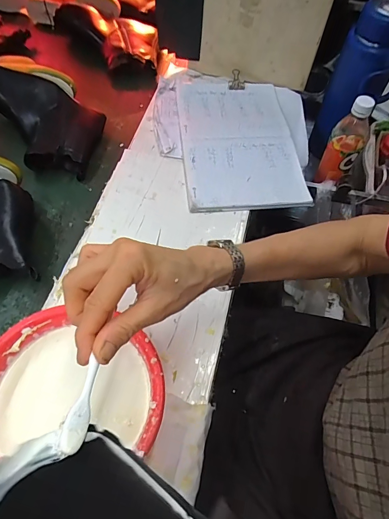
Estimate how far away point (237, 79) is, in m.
0.694
